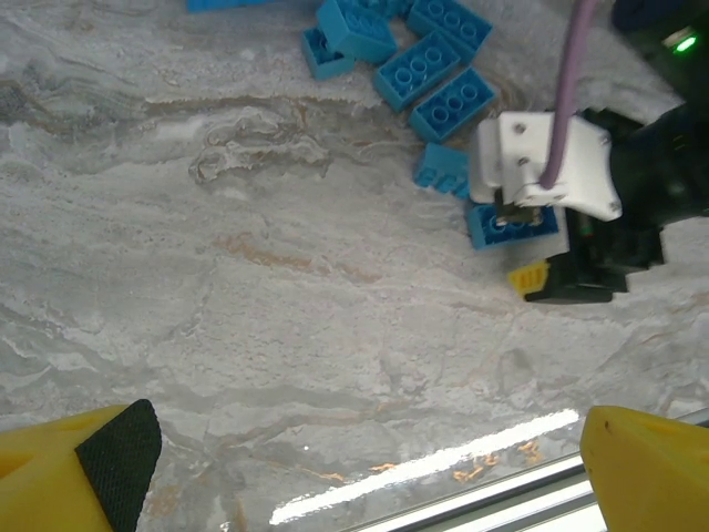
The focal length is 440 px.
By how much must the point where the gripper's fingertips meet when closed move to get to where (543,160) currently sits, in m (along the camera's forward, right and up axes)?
(0.131, 0.094, 0.090)

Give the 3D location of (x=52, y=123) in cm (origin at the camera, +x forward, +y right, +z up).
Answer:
(31.4, -22.4, 10.5)

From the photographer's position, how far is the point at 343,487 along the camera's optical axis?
304 mm

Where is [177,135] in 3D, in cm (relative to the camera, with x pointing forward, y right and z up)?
(32.5, -13.7, 9.9)

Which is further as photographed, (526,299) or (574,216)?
(526,299)

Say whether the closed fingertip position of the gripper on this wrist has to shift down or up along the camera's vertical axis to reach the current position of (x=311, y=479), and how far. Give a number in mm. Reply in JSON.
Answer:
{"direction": "down", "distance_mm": 114}

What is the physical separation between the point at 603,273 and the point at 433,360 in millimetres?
131

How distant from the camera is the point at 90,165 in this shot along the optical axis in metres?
0.313

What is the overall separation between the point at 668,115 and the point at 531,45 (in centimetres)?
19.5

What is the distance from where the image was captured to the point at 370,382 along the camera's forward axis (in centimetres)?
31.8

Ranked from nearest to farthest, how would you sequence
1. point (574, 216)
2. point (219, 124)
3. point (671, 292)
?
point (574, 216) < point (219, 124) < point (671, 292)

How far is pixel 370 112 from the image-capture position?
35.0 centimetres

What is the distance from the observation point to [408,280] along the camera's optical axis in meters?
0.334

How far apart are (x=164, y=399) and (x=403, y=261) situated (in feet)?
0.647

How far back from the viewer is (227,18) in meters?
0.346

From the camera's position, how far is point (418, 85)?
13.60 inches

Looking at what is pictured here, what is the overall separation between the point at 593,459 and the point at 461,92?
1.010 ft

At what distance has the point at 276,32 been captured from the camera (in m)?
0.349

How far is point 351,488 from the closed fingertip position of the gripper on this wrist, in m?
0.244

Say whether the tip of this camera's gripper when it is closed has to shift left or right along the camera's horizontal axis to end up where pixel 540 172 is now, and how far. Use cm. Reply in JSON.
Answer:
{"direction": "right", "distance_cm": 9.0}

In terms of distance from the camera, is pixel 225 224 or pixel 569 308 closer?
pixel 225 224

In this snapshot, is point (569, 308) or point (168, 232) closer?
point (168, 232)

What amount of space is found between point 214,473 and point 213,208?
0.186 m

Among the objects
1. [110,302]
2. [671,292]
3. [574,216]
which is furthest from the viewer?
[671,292]

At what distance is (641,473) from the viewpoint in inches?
2.89

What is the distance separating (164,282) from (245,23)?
215 mm

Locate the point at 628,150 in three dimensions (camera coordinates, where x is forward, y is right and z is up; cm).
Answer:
(23.7, 14.8, 6.4)
